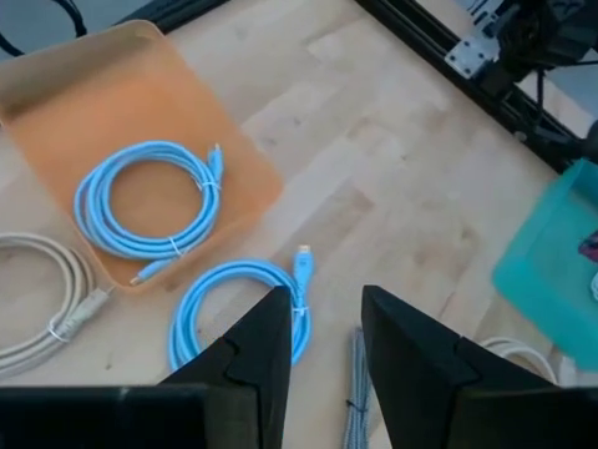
Q1. Work out which of pixel x=19, y=144 and pixel x=338, y=130 is closer to the camera. Reply in plain English.
A1. Pixel x=19, y=144 is closest.

Q2. Pixel x=100, y=203 or pixel x=140, y=117: which one is farther away from the camera? Reply in plain English.
A2. Probably pixel x=140, y=117.

Q3. Estimate the camera's range to pixel x=487, y=185. (in inches) Reply in plain English.
A3. Roughly 23.1 inches from the viewpoint.

Q4. How far does pixel x=385, y=362 lie from the point of view of this shot? (in inches) Reply in plain English.
A4. Estimated at 3.4 inches.

Q5. camera to pixel x=582, y=374 distance pls
(in inches) Reply in plain English.
A5. The camera is 19.7 inches from pixel x=582, y=374.

Q6. Checking: how far is pixel x=582, y=374 from pixel x=100, y=203? (in inches) Reply in plain English.
A6. I'd say 23.4 inches.

